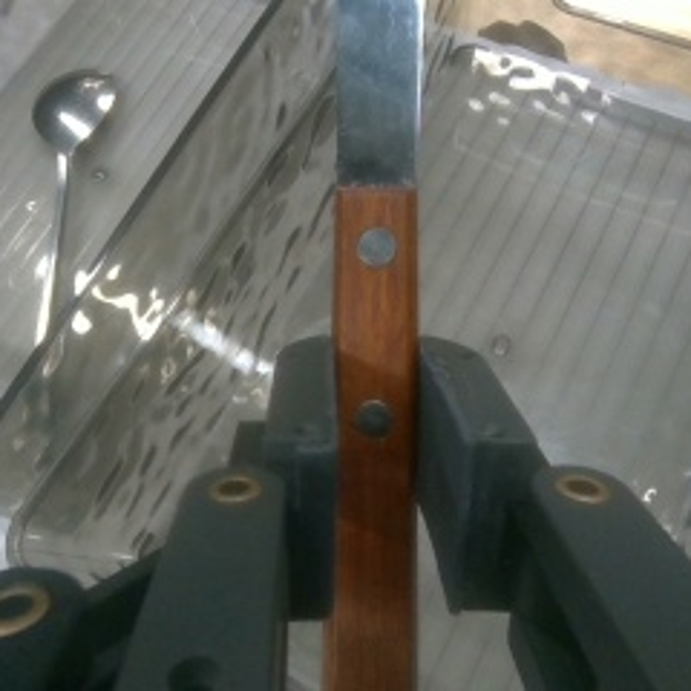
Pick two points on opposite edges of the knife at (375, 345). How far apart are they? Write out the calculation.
True size ≈ 1.1 cm
Opposite edges: (335, 345), (416, 345)
Size in the image = 416 − 335 = 81 px
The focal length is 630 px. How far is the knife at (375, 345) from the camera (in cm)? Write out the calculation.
Depth = focal length × true size / size in the image = 630 × 1.1 / 81 = 8.6 cm
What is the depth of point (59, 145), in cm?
27.4
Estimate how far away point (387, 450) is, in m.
0.08
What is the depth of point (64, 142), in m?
0.28
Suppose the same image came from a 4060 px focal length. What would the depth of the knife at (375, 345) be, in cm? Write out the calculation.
Depth = focal length × true size / size in the image = 4060 × 1.1 / 81 = 55.1 cm
